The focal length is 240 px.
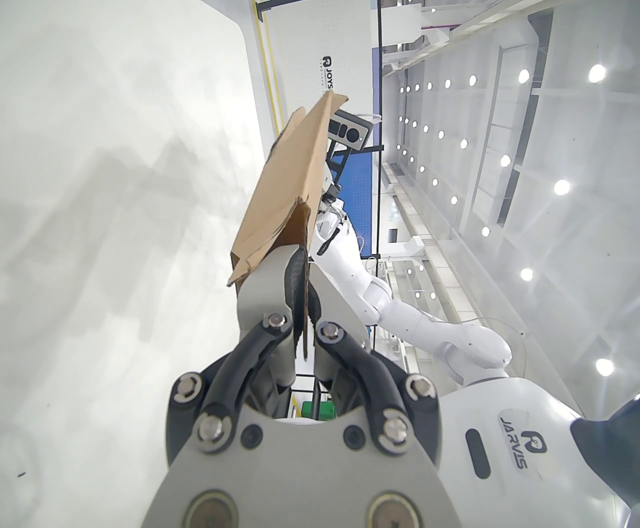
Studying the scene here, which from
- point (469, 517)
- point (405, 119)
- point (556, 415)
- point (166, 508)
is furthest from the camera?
point (405, 119)

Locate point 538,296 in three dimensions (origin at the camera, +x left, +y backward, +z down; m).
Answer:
(-3.506, -3.411, 0.427)

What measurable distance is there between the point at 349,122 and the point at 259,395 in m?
0.341

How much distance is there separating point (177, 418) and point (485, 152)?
19.099ft

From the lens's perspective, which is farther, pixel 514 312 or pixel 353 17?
pixel 514 312

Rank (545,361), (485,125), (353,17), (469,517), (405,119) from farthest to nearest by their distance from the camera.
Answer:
(405,119) > (485,125) > (545,361) > (353,17) > (469,517)

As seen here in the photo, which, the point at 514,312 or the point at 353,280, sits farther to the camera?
the point at 514,312

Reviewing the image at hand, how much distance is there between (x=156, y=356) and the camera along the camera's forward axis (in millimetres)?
252

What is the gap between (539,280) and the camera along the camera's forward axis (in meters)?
3.396

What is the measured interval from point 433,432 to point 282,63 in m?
3.330

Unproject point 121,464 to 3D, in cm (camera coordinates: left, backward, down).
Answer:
(16.8, -19.9, 17.8)

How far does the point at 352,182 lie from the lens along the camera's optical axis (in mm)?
2921

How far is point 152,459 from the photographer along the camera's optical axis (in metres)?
0.236

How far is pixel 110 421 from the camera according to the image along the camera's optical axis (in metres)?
0.194

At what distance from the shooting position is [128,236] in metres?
0.219

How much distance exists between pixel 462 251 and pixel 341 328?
6.008 m

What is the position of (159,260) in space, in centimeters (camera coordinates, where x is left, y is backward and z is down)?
(16.1, -25.8, -0.8)

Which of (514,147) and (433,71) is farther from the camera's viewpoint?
(433,71)

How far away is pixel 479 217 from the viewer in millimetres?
4587

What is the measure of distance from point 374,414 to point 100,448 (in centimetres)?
25.1

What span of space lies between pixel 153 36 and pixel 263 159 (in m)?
0.351

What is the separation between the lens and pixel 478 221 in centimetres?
467.4

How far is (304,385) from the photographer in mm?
2900
